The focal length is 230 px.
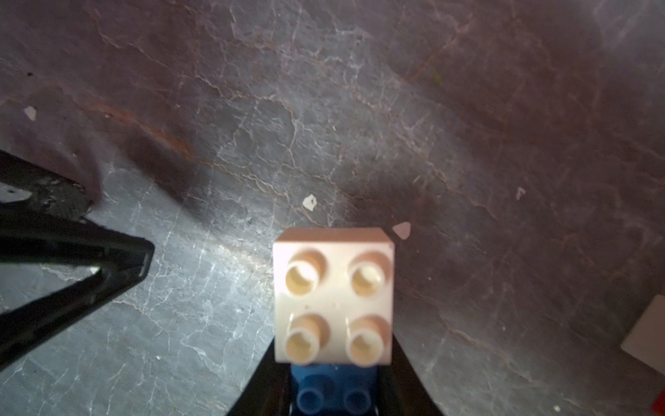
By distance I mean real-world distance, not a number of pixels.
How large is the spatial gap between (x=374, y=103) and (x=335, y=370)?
4.01 inches

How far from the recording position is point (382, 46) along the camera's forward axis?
4.31 inches

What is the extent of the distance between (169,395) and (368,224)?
14.0 centimetres

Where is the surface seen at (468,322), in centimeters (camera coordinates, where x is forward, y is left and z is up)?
(12.2, -7.4, -5.8)

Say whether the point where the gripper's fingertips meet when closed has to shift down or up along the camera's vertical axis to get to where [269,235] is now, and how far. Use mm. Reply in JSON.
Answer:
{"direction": "up", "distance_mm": 35}

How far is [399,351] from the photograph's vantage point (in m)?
0.076

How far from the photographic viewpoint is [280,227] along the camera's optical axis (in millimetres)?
119

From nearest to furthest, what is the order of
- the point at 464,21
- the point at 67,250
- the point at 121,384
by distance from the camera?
the point at 67,250, the point at 464,21, the point at 121,384

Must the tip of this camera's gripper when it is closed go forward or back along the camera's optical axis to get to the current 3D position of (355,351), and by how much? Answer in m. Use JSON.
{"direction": "back", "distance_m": 0.034}

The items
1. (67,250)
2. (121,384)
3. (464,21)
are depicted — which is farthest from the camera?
(121,384)

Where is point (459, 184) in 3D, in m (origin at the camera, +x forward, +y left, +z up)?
(0.115, -0.065, 0.009)

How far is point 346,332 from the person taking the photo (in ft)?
0.205

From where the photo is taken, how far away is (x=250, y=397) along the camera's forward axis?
2.38 inches

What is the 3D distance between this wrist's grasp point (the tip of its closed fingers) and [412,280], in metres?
0.052

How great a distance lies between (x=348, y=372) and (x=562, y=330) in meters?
0.130

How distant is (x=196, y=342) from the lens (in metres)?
0.125

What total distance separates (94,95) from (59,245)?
0.089m

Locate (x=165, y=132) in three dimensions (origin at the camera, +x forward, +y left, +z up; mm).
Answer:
(115, 80, 33)

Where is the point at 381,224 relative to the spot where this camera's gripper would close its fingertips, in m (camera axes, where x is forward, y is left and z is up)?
(0.023, -0.026, 0.041)

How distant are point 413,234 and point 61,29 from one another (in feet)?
0.632

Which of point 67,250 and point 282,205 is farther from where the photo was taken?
point 282,205

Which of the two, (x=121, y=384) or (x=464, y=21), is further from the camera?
(x=121, y=384)

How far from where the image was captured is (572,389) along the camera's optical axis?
125 mm

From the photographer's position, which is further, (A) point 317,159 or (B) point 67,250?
(A) point 317,159

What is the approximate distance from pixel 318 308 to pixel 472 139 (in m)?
0.104

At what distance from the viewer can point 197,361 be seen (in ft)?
0.415

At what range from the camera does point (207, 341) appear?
0.125 m
